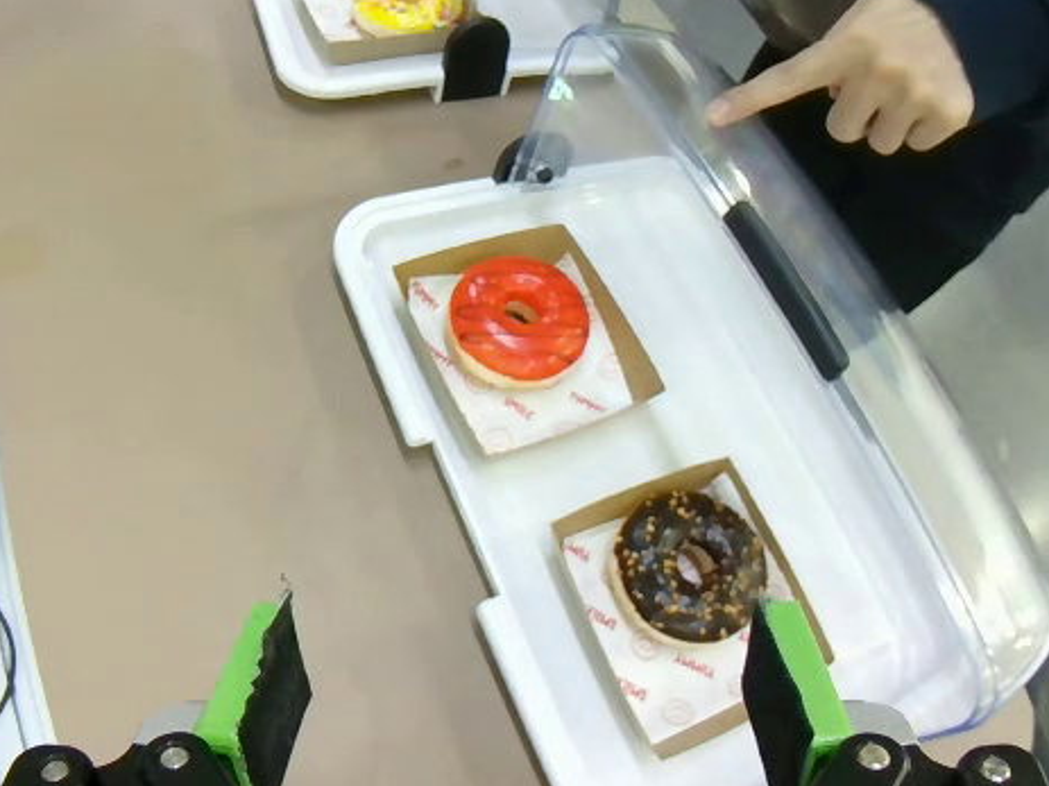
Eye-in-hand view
The width of the red donut seen at (517, 311) is 87 mm.
By my estimate, the chocolate donut seen at (689, 576) is 448 mm from the camera.
For the red donut seen at (517, 311) versus the yellow sprinkled donut seen at (397, 1), the deeper object is the yellow sprinkled donut.
